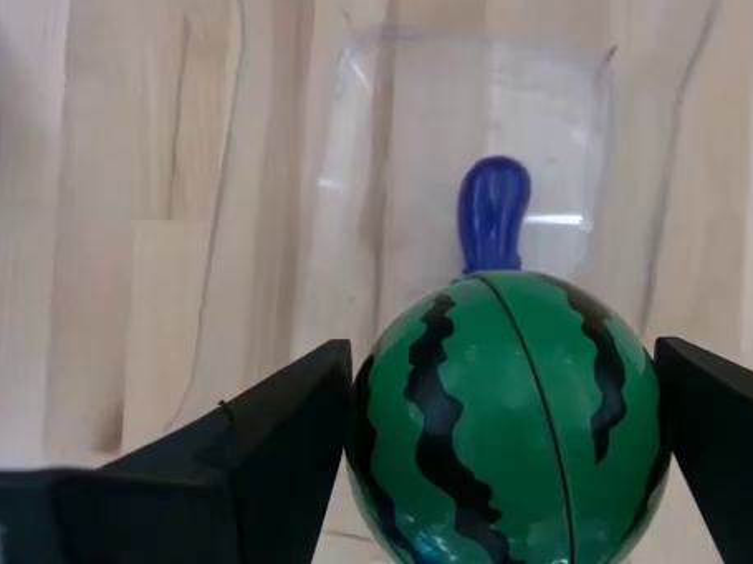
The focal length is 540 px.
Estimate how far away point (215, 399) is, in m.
0.26
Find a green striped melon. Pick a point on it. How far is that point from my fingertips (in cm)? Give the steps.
Where the fingertips would meet: pixel (497, 359), depth: about 10.9 cm
Green striped melon: pixel (498, 414), depth: about 7.8 cm
Forward = object depth - fingertip depth = 7.8 - 10.9 = -3.1 cm
Right of the fingertips: about -0.3 cm
Down from the fingertips: about 0.3 cm
Total distance = sqrt(forward^2 + right^2 + down^2) = sqrt((-3.1)^2 + (-0.3)^2 + 0.3^2) = 3.1 cm
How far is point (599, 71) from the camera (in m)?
0.24
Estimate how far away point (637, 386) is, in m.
0.09
